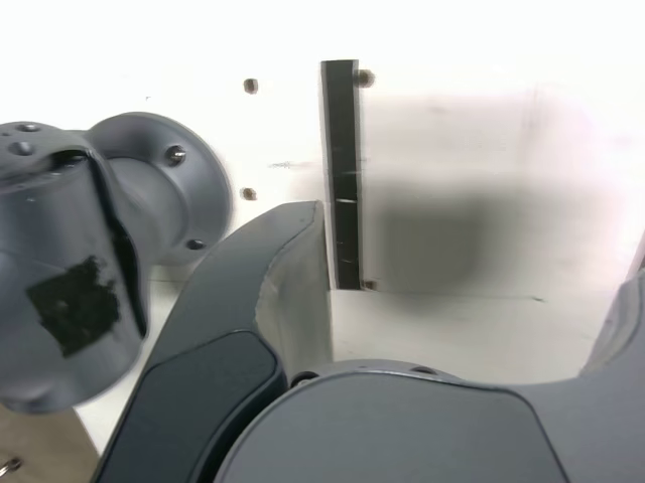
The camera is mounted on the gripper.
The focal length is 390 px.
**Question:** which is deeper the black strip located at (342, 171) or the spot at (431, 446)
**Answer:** The more distant is the black strip located at (342, 171).

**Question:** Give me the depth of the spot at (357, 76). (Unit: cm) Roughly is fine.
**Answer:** That's 21 cm.

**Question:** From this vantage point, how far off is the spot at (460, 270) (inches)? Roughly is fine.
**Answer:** 10 in, roughly.

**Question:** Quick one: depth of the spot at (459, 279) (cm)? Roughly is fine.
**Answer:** That's 26 cm.

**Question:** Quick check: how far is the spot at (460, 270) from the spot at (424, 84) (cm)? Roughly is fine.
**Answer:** It comes to 12 cm.

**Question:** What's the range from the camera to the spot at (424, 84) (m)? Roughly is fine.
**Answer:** About 0.21 m.

